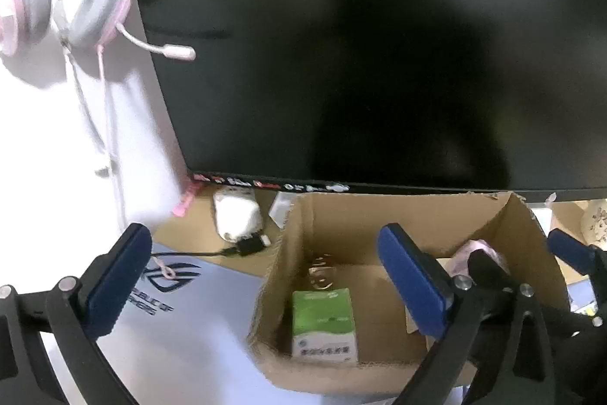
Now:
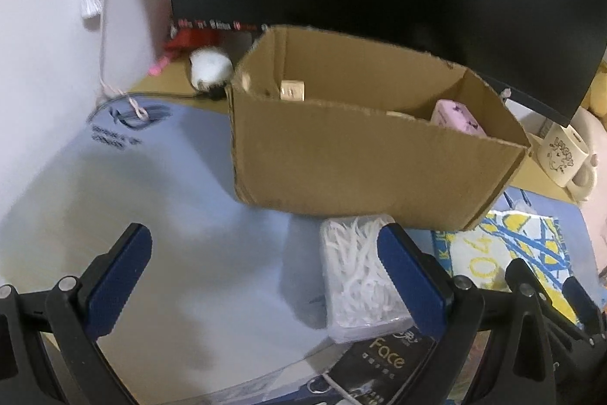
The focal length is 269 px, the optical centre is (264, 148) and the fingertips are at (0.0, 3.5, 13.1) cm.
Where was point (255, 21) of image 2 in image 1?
[277, 179]
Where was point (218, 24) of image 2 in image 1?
[237, 182]
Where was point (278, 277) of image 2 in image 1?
out of view
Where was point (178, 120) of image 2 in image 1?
[206, 281]
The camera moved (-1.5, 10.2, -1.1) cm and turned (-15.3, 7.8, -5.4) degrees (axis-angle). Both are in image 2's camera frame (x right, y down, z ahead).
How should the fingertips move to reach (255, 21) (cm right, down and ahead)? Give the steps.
In image 1: (277, 179)
Lens distortion: too large to triangulate
Estimated depth ≈ 28.2 cm
Right of the camera ≈ -1.0 cm
Down from the camera ≈ -14.5 cm
From the fingertips = (right, down, depth) − fingertips = (-1.0, -14.5, 28.2) − (0.0, 3.5, 13.1) = (-1.0, -18.0, 15.1) cm
Between the fingers? no
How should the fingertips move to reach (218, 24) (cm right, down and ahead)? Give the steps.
In image 1: (237, 182)
Lens distortion: too large to triangulate
Estimated depth ≈ 29.6 cm
Right of the camera ≈ -5.6 cm
Down from the camera ≈ -14.9 cm
From the fingertips = (right, down, depth) − fingertips = (-5.6, -14.9, 29.6) − (0.0, 3.5, 13.1) = (-5.6, -18.4, 16.5) cm
Between the fingers? no
